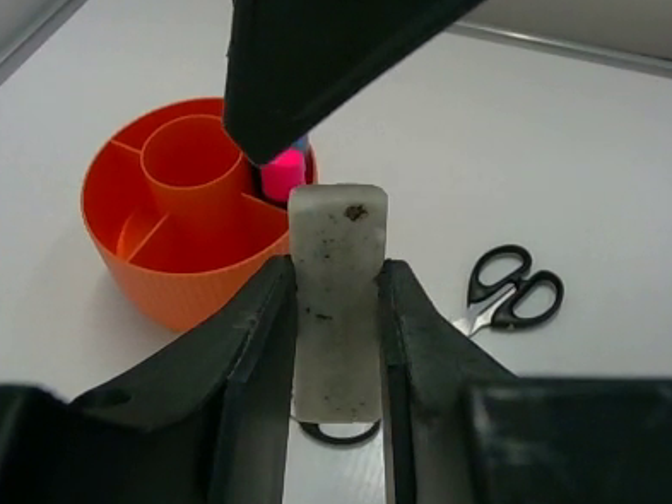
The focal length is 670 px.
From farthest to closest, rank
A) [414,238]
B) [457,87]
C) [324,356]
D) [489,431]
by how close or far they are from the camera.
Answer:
[457,87], [414,238], [324,356], [489,431]

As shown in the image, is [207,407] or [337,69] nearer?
[207,407]

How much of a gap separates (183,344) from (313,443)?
337mm

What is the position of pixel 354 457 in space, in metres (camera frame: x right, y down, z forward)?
(0.012, 0.123, 0.413)

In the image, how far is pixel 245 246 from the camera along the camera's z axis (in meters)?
0.44

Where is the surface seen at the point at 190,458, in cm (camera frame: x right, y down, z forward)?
(-1.4, 2.0, 6.8)

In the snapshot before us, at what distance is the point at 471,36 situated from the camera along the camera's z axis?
2.178ft

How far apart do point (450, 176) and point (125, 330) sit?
0.894 feet

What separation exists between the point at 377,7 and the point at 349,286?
59 mm

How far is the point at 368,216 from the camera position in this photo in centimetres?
13.8

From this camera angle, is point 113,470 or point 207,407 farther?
point 207,407

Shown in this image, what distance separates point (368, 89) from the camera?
0.60 metres

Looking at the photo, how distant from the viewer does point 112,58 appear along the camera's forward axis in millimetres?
637

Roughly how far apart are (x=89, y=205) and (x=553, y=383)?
0.42 meters

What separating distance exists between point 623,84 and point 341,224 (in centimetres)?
55.1

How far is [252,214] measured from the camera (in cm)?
42.1

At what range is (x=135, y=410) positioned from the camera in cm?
7.0

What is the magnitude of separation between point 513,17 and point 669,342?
409 mm

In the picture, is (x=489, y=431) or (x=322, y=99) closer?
(x=489, y=431)

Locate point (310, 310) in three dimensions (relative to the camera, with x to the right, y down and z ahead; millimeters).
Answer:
(-5, 12, 148)

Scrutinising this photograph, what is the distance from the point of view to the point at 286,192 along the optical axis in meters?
0.39

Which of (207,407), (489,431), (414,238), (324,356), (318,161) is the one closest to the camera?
(489,431)

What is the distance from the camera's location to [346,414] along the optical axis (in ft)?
0.52
